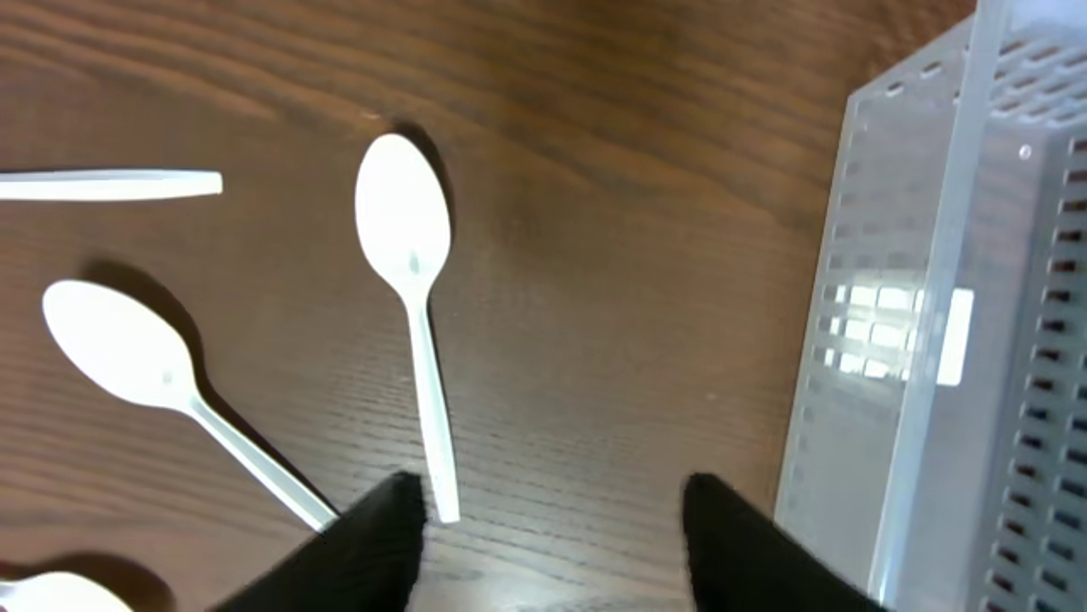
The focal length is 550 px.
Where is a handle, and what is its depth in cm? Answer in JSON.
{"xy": [428, 379], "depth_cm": 24.3}
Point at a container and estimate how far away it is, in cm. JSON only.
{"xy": [934, 492], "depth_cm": 26.5}
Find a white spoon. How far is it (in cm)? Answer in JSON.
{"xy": [123, 345], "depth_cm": 22.3}
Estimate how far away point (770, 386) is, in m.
0.26
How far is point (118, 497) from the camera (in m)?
0.24
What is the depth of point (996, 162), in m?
0.25
